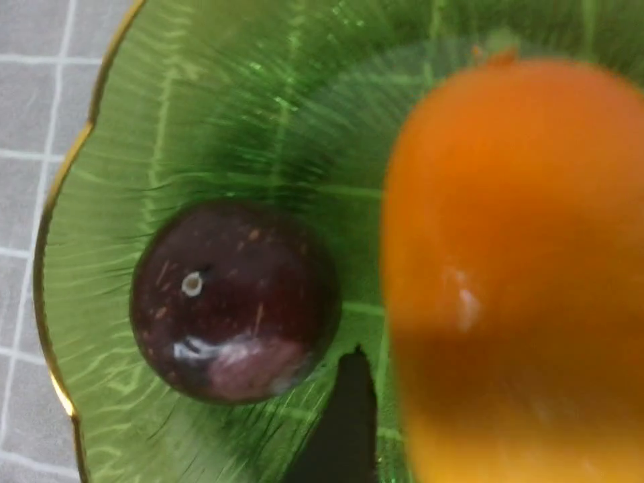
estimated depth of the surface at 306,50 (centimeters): 22.6
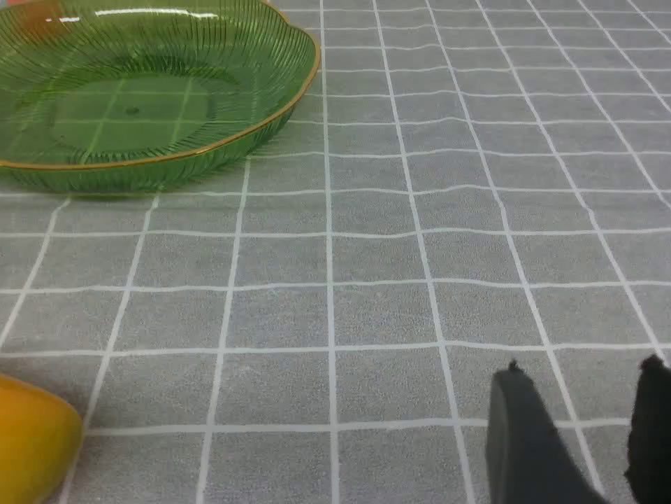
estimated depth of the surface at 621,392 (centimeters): 27.1
